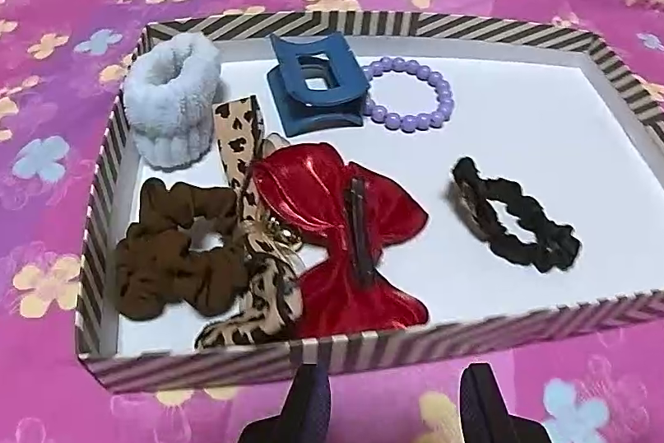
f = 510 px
The black scrunchie at pixel x=559, y=247 — real length? Round it. Reply in plain English.
The object referred to as the black scrunchie at pixel x=559, y=247 is roughly 8 centimeters long.
What is the depth value of the shiny red bow at pixel x=348, y=210? Round it. Reply in plain English.
The camera depth at the shiny red bow at pixel x=348, y=210 is 22 centimeters.
